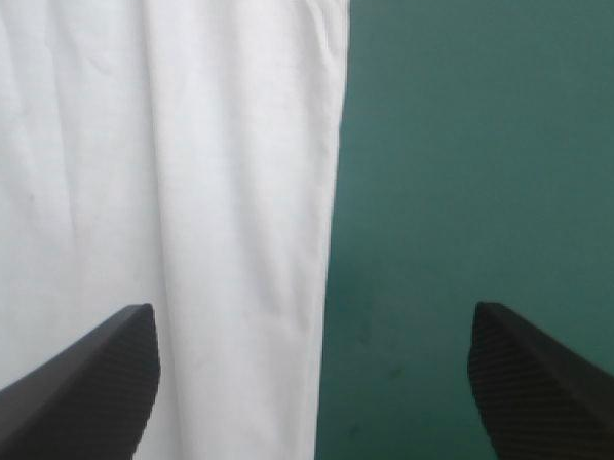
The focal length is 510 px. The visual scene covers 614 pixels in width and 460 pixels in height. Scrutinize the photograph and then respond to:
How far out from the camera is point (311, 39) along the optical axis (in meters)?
0.24

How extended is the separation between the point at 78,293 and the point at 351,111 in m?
0.15

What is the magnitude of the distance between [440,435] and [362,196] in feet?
0.39

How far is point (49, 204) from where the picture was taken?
22.4 centimetres

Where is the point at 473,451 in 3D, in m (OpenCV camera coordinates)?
(0.079, 0.104, 0.247)

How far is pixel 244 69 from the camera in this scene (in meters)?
0.23

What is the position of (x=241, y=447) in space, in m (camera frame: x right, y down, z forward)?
(-0.029, 0.095, 0.229)

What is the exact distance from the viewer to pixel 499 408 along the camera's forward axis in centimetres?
10.8

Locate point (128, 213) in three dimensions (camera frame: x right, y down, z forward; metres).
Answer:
(-0.079, -0.008, 0.225)

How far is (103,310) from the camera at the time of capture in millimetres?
219

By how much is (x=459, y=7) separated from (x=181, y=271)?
188 mm

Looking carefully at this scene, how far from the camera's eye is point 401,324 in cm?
24.6

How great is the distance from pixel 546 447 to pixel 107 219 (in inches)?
7.52

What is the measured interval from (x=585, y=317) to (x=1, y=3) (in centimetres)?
31.6

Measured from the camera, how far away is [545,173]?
255 millimetres

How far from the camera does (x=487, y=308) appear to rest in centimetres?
11.4

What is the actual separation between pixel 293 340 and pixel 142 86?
13.3cm

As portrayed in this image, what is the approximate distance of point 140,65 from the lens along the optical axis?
230 mm
